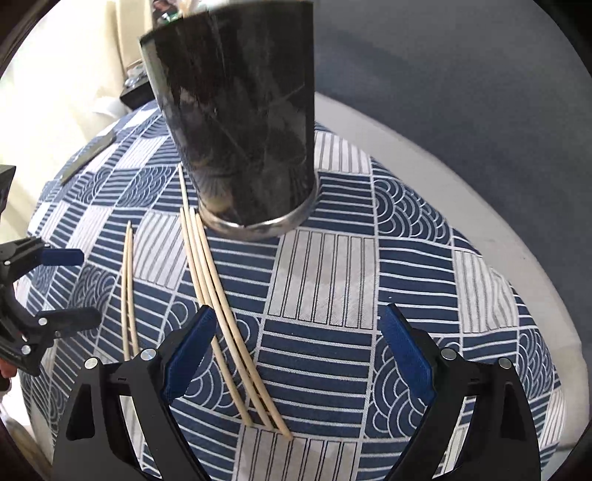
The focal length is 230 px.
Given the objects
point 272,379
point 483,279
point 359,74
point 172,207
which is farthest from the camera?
point 359,74

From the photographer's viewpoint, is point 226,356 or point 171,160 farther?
point 171,160

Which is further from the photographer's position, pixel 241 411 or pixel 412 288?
pixel 412 288

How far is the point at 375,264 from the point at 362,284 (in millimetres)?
20

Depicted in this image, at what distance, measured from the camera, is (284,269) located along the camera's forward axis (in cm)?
16.5

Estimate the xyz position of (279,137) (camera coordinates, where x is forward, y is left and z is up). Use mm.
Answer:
(119, 9, 62)

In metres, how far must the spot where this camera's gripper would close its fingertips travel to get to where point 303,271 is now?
0.040

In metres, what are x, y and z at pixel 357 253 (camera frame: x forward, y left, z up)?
(0.169, -0.048, -0.005)

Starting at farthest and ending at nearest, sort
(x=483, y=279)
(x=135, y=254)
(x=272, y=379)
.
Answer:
(x=135, y=254) > (x=483, y=279) > (x=272, y=379)

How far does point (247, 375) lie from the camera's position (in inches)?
4.98

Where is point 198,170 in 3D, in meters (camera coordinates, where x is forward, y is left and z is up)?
(0.133, 0.063, 0.050)

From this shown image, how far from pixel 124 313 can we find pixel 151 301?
1.26 inches

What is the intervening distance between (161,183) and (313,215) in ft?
0.602

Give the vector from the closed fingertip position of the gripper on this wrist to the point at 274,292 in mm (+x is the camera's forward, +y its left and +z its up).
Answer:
(27, 15, 4)

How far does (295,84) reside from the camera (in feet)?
0.326

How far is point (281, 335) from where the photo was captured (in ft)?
0.462

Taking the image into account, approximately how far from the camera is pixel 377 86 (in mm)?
222

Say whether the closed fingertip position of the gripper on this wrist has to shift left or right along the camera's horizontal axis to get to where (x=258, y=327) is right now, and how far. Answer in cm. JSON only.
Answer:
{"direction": "left", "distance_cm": 2.6}

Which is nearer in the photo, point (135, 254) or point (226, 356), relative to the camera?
point (226, 356)

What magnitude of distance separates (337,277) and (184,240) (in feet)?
0.434

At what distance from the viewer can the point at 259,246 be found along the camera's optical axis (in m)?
0.176

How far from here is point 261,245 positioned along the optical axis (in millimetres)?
176

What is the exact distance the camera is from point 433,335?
131 millimetres

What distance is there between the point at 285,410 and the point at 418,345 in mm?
92

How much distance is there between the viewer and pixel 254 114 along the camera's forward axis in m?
0.101

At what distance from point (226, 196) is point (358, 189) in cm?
12.2

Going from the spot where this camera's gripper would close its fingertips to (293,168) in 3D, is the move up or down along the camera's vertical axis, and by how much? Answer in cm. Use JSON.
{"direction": "up", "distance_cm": 8.9}
